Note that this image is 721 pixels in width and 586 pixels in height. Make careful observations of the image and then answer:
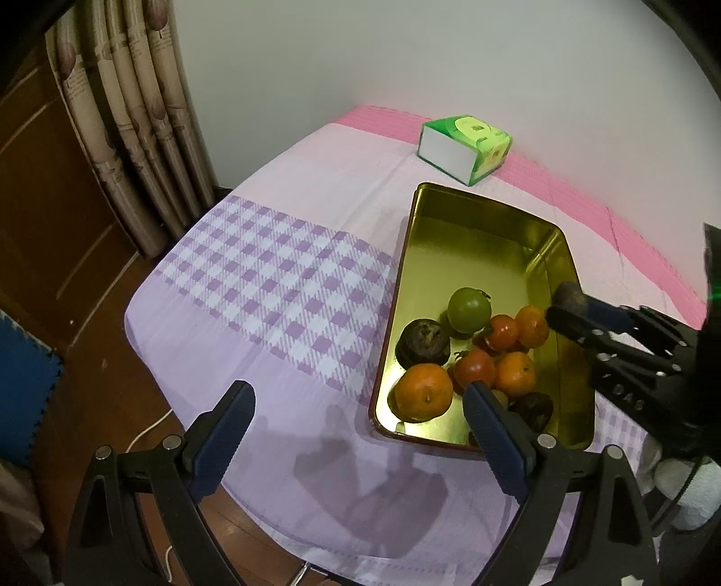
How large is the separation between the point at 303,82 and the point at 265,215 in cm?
48.1

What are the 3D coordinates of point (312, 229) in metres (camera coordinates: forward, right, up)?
(0.280, -0.049, 0.081)

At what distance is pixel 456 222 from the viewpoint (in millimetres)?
288

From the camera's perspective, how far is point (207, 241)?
27.0 cm

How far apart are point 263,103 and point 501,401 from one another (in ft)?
2.741

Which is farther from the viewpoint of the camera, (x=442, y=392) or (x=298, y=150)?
(x=298, y=150)

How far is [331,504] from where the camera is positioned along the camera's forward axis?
158 millimetres

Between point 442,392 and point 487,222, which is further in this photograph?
point 487,222

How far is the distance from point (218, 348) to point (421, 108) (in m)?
0.559

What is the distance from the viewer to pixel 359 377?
8.08 inches

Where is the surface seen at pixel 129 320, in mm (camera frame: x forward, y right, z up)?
(219, -243, -14)

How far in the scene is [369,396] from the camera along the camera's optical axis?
0.651 feet

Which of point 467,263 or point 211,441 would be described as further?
point 467,263

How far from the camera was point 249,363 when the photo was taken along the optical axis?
20.7 cm

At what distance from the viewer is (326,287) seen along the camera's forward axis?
0.242 metres

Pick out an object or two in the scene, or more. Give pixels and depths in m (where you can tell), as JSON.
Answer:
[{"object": "green tissue box", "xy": [464, 147], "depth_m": 0.302}, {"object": "blue foam mat", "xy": [23, 397]}, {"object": "gold metal tray", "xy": [478, 212], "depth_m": 0.267}]

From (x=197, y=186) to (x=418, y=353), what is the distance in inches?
43.29

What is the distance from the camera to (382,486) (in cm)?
16.6
